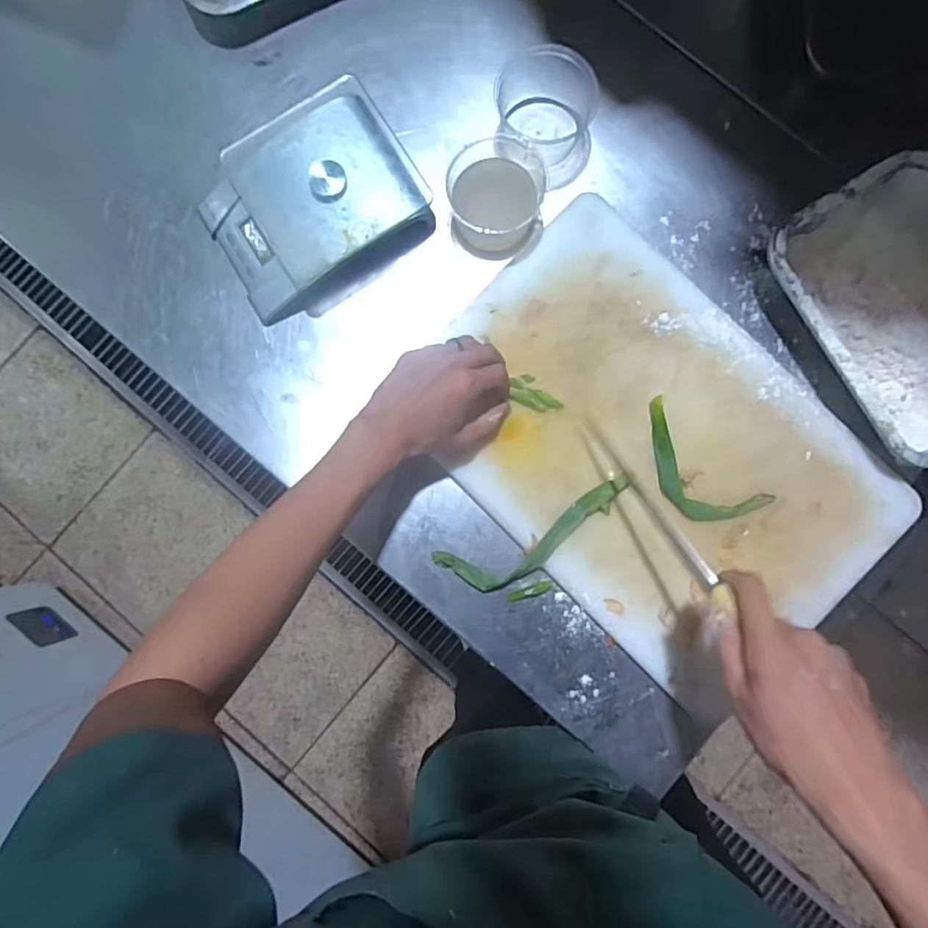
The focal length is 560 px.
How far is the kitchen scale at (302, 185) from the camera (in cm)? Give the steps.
Opposite edges: (227, 257), (405, 150)
True size ≈ 19.8 cm
Size in pixels = √((405 - 227)² + (257 - 150)²) = 208 px
Distance = focal length · true size / size in pixels = 560 · 19.8 / 208 = 53.3 cm
